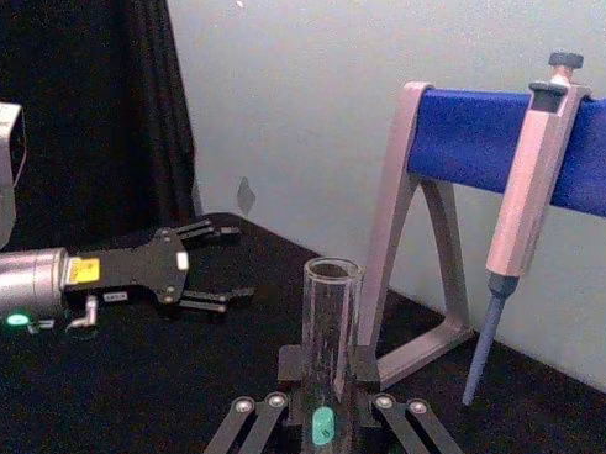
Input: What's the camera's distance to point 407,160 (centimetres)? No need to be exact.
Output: ~39 cm
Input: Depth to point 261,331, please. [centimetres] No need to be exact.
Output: ~55 cm
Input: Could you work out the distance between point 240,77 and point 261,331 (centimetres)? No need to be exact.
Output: ~44 cm
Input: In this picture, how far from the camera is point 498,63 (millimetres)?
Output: ~436 mm
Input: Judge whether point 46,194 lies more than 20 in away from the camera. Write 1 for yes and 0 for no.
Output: 1
